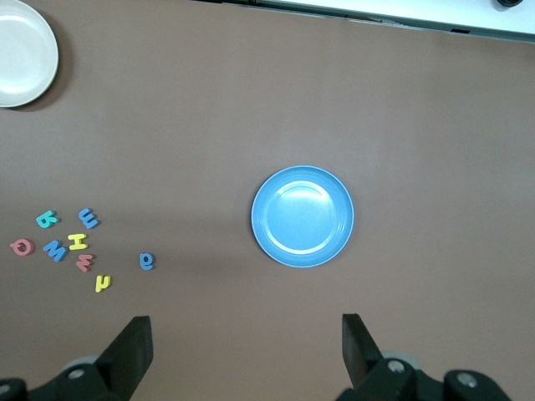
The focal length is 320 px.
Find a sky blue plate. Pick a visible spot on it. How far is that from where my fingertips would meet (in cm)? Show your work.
Where the fingertips would meet: at (247, 319), depth ≈ 16.4 cm
Sky blue plate: at (303, 213), depth ≈ 64.0 cm
Ahead = object depth − fingertip depth = 64.0 − 16.4 = 47.6 cm
Right of the fingertips ≈ 7.9 cm
Down from the fingertips ≈ -3.7 cm
Straight-line distance = √(ahead² + right² + down²) = √(47.6² + 7.9² + (-3.7)²) = 48.4 cm
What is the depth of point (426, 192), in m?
0.650
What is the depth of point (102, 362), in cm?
11.4
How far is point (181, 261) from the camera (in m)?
0.643
